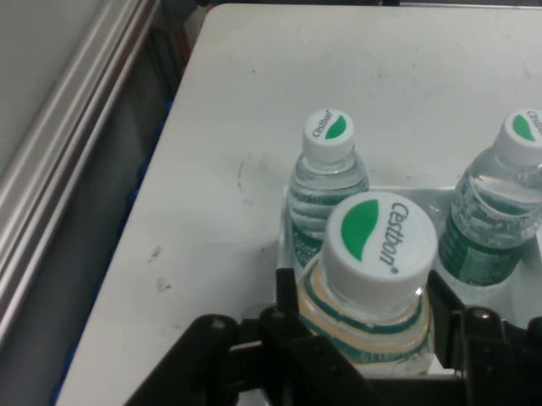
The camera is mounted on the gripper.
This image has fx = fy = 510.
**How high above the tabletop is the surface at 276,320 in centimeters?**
Approximately 30.2cm

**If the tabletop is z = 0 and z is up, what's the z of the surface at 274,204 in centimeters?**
Approximately 0.0cm

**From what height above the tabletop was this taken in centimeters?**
Approximately 42.6cm

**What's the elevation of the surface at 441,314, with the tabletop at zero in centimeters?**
Approximately 27.5cm

